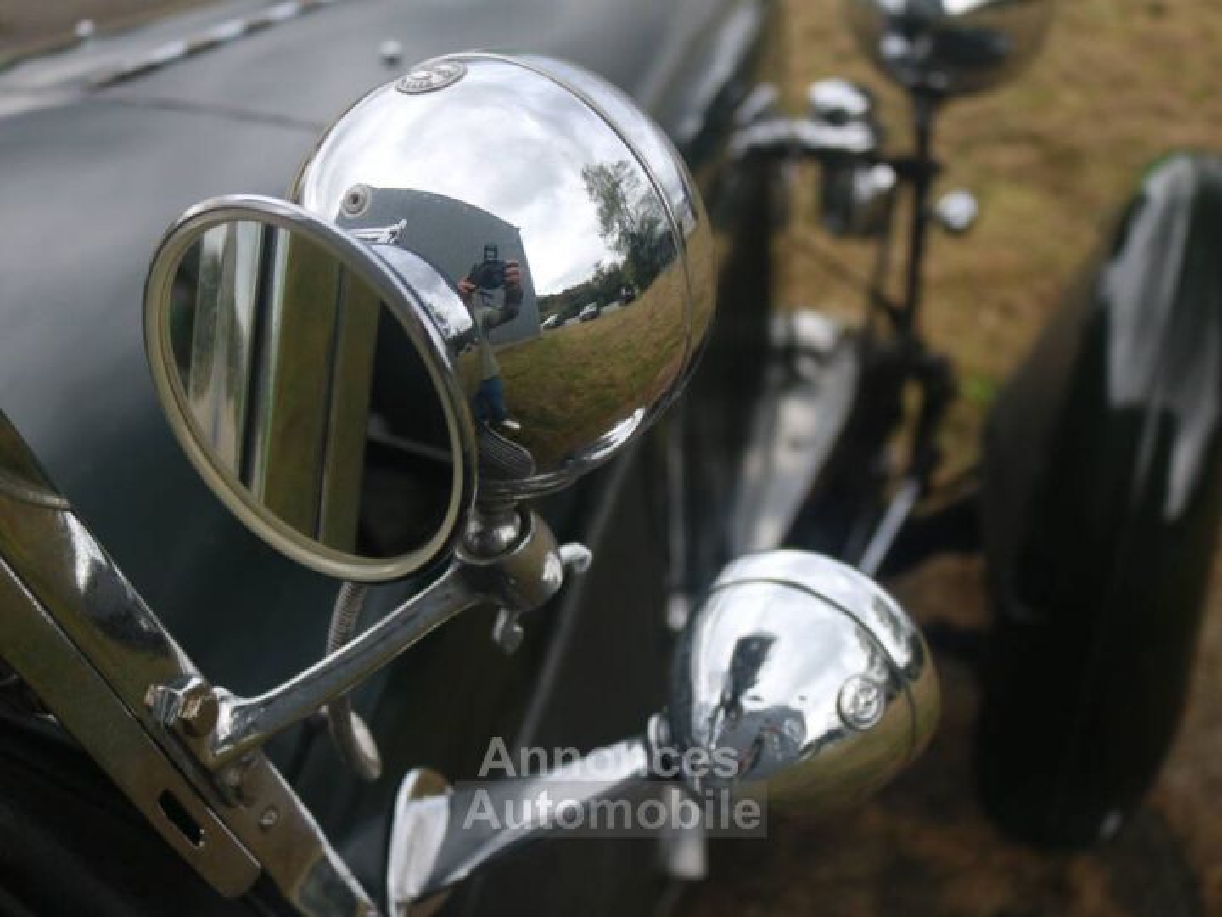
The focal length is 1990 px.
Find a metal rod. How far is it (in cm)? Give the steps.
Position in the image: (920, 208)
Opposite edges: (912, 331), (927, 95)
Size in the image = sqrt((927 - 912)^2 + (331 - 95)^2) = 236 px
Actual size ≈ 17.7 cm
Distance = focal length * actual size / size in the image = 1990 * 17.7 / 236 = 149.2 cm
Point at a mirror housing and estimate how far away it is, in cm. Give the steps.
Position in the image: (476, 292)
Opposite edges: (196, 461), (679, 160)
Size in the image = sqrt((679 - 196)^2 + (461 - 160)^2) = 569 px
Actual size ≈ 16.2 cm
Distance = focal length * actual size / size in the image = 1990 * 16.2 / 569 = 56.7 cm
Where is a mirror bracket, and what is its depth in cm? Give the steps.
Position in the image: (465, 583)
Opposite edges: (184, 742), (581, 545)
Size in the image = sqrt((581 - 184)^2 + (742 - 545)^2) = 443 px
Actual size ≈ 13.4 cm
Distance = focal length * actual size / size in the image = 1990 * 13.4 / 443 = 60.2 cm
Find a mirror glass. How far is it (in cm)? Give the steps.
Position in the image: (306, 393)
Opposite edges: (197, 236), (418, 549)
Size in the image = sqrt((418 - 197)^2 + (549 - 236)^2) = 383 px
Actual size ≈ 11.5 cm
Distance = focal length * actual size / size in the image = 1990 * 11.5 / 383 = 59.8 cm
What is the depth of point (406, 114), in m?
0.576
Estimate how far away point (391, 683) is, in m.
0.746
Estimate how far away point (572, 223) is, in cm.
56.4
